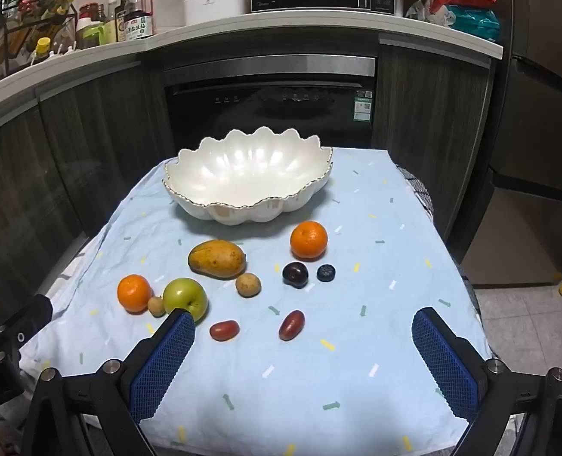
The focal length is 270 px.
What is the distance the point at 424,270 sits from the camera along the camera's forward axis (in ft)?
0.948

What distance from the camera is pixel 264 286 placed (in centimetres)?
29.9

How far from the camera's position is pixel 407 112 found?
0.584 metres

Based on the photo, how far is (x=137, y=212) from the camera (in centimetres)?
43.0

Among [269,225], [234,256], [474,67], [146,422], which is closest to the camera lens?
[146,422]

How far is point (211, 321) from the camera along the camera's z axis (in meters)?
0.262

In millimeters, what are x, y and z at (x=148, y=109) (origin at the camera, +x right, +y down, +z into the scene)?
(-400, -349, 664)

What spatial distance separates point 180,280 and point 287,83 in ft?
1.818

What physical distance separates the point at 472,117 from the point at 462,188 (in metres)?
0.233

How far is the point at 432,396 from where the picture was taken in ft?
0.565

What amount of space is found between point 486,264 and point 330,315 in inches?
30.58

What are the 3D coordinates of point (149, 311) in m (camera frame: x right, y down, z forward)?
(-0.150, 0.093, 0.264)

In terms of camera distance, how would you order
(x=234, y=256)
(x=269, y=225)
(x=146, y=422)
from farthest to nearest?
(x=269, y=225) → (x=234, y=256) → (x=146, y=422)

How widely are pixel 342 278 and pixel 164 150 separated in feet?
2.356

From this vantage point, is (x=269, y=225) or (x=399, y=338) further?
(x=269, y=225)

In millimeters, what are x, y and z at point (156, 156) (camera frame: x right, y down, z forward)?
(-394, -224, 752)

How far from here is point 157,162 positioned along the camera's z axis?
29.86 inches

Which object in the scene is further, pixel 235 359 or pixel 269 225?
pixel 269 225

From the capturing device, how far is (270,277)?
309 mm

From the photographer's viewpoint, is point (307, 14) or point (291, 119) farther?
point (291, 119)

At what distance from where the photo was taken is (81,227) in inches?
19.00

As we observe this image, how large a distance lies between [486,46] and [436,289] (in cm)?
61.4

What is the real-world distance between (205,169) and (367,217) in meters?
0.313
